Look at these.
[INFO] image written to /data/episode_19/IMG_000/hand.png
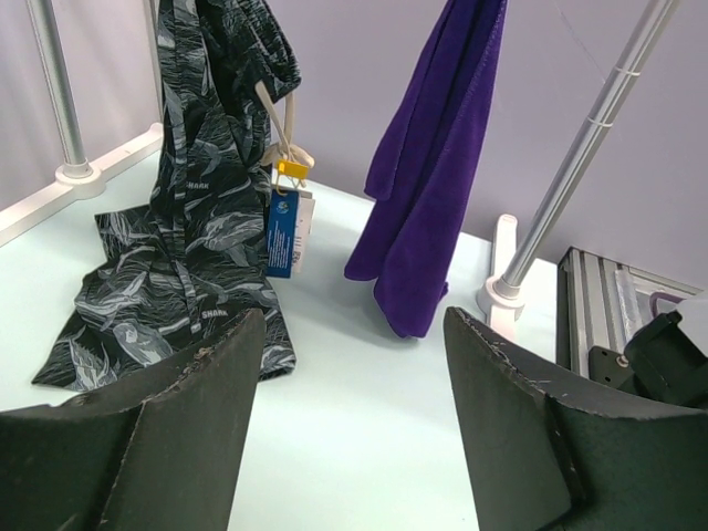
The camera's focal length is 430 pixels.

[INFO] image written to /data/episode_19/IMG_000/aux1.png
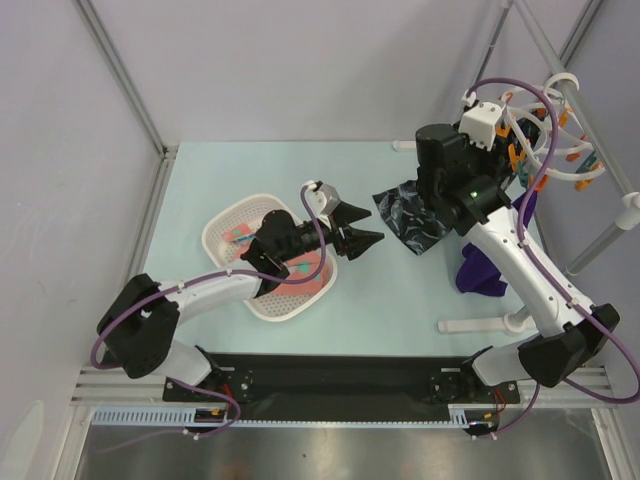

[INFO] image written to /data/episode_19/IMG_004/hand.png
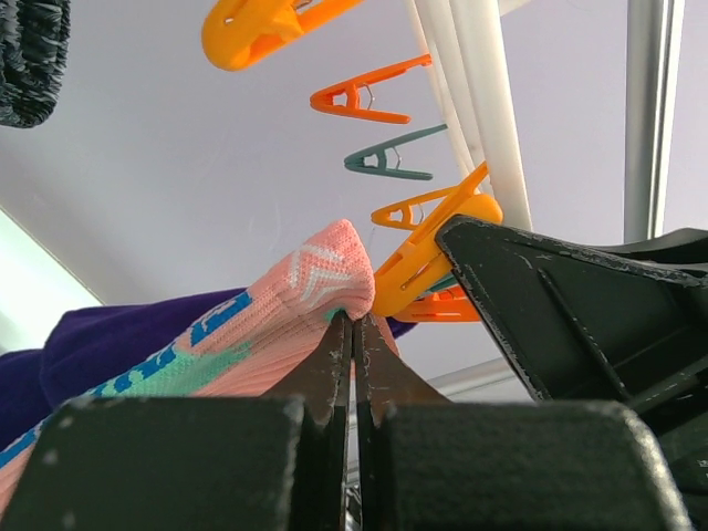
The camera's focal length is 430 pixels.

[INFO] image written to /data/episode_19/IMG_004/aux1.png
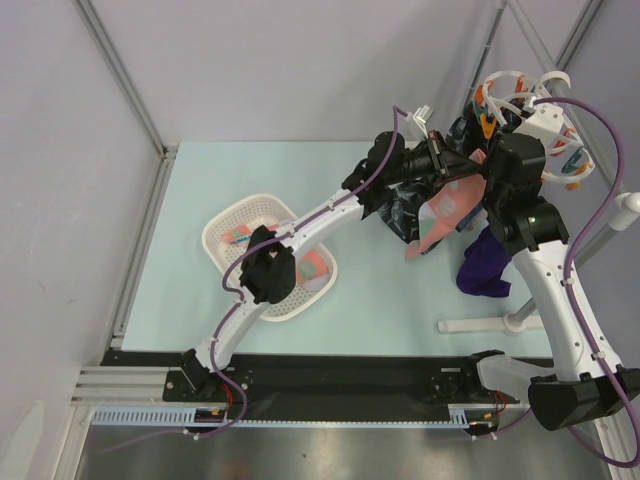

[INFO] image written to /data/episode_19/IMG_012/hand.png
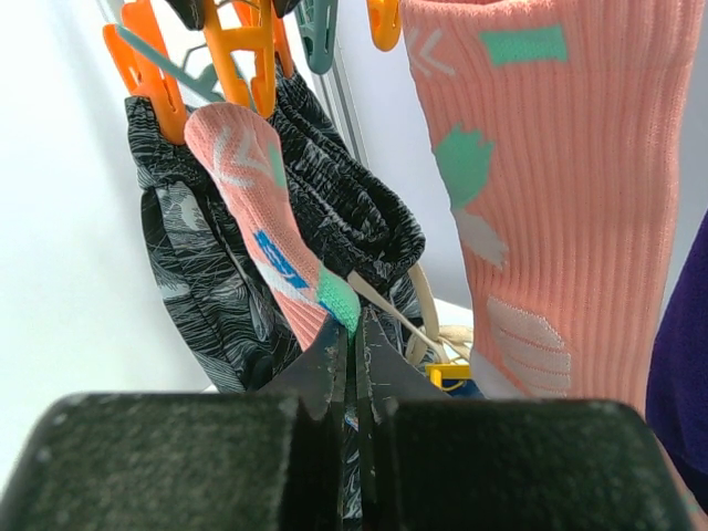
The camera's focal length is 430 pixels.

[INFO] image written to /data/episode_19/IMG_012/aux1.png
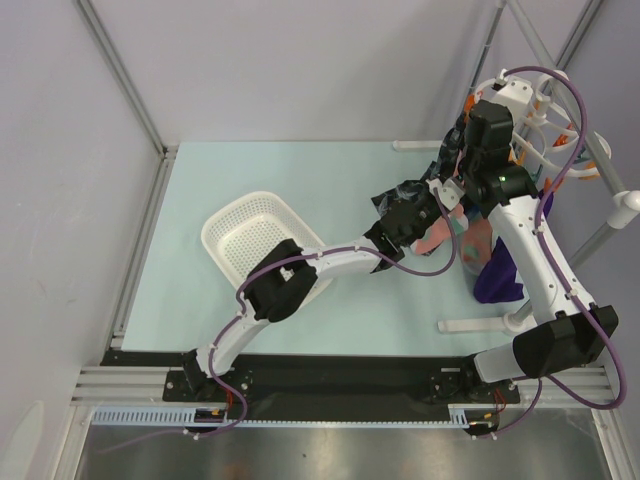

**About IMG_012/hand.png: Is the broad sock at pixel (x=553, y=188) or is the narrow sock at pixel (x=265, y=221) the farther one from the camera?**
For the broad sock at pixel (x=553, y=188) versus the narrow sock at pixel (x=265, y=221), the deeper object is the broad sock.

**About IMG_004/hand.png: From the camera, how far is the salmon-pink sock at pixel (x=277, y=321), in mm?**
The salmon-pink sock at pixel (x=277, y=321) sits 142 mm from the camera.

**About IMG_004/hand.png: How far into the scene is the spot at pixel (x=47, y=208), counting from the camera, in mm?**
In camera coordinates, the spot at pixel (x=47, y=208) has a depth of 463 mm.

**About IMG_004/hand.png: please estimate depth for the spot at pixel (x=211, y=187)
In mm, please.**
The z-distance from the camera to the spot at pixel (x=211, y=187) is 465 mm.

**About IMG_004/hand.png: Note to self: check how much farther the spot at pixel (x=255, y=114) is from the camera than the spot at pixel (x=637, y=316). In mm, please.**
The front-to-back separation from the spot at pixel (x=637, y=316) back to the spot at pixel (x=255, y=114) is 289 mm.

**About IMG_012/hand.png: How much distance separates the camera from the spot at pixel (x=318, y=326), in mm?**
The spot at pixel (x=318, y=326) lies at roughly 125 mm from the camera.

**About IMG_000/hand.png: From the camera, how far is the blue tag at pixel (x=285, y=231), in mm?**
The range from the camera to the blue tag at pixel (x=285, y=231) is 557 mm.

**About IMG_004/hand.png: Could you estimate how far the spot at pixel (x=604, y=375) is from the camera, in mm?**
The spot at pixel (x=604, y=375) lies at roughly 129 mm from the camera.

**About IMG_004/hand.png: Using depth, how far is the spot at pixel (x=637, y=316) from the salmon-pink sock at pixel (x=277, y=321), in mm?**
The distance of the spot at pixel (x=637, y=316) from the salmon-pink sock at pixel (x=277, y=321) is about 112 mm.

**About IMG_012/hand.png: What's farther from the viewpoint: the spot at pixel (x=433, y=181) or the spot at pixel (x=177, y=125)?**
Seen from the camera, of the spot at pixel (x=433, y=181) and the spot at pixel (x=177, y=125) the further one is the spot at pixel (x=433, y=181).

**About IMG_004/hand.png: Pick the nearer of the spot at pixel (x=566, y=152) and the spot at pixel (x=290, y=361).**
Between the spot at pixel (x=566, y=152) and the spot at pixel (x=290, y=361), the lens is nearest to the spot at pixel (x=290, y=361).

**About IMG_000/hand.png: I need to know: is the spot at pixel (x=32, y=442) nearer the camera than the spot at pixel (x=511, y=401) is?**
Yes

